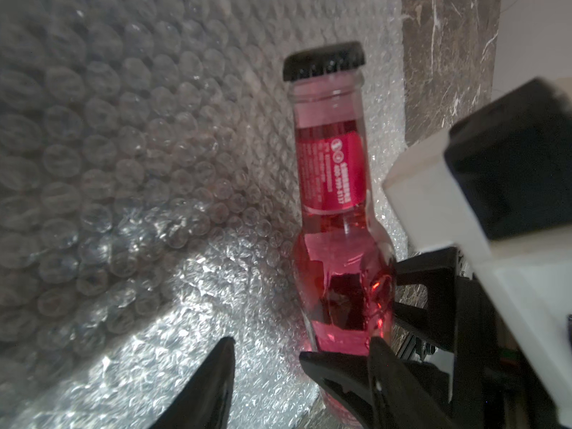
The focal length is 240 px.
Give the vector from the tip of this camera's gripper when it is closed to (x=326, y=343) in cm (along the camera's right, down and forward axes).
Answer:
(1.4, 0.8, 2.1)

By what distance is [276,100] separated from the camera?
129 millimetres

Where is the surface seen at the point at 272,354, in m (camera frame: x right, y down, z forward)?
(-0.008, 0.087, 0.160)

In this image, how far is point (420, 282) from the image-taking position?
0.14 m

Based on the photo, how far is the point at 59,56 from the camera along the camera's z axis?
0.08 meters

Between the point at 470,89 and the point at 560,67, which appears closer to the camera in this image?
the point at 470,89

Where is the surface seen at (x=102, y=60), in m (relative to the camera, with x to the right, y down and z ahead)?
(-0.060, -0.048, 0.083)

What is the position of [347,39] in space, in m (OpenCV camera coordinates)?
(0.041, -0.108, 0.156)

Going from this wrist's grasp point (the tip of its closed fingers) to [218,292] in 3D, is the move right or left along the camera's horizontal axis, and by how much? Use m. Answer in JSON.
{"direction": "left", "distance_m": 0.040}

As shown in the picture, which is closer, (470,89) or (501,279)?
(501,279)

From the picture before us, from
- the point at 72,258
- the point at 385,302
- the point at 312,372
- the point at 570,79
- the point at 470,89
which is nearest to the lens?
the point at 72,258

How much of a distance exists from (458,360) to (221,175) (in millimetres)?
124

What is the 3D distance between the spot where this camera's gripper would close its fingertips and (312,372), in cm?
4.8

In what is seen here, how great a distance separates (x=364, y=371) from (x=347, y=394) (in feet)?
0.08

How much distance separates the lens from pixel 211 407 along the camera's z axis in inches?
2.87

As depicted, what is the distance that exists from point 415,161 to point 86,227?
11.0cm

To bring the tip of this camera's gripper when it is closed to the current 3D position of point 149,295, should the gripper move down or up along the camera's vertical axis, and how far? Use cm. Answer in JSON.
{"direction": "up", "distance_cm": 1.9}

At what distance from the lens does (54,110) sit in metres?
0.08

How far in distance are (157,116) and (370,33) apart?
0.16 meters

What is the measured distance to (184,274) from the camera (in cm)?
11.3

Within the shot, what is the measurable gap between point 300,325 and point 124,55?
16.7 cm

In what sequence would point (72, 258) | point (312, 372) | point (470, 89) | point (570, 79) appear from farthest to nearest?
point (570, 79) → point (470, 89) → point (312, 372) → point (72, 258)

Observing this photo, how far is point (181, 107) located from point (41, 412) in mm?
114

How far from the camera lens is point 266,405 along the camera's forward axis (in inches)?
6.47

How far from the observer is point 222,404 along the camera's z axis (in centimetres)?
8.4

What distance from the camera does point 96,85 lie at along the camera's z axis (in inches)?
3.27

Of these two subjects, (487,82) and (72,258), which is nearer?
(72,258)
